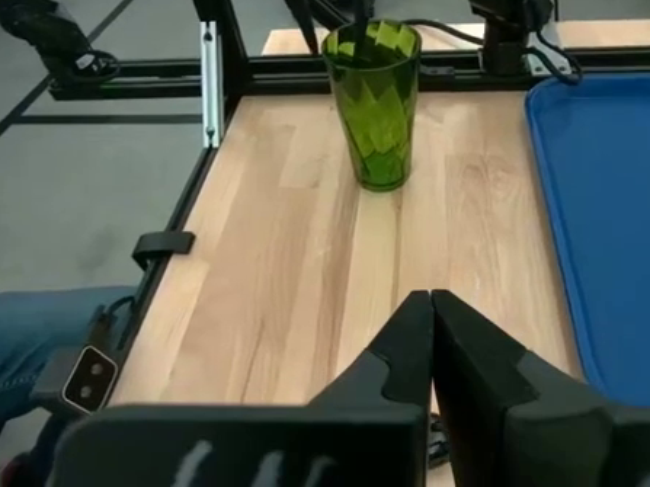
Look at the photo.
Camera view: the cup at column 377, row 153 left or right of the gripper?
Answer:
left
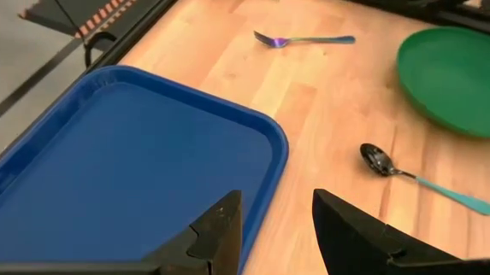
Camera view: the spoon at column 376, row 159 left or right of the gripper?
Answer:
right
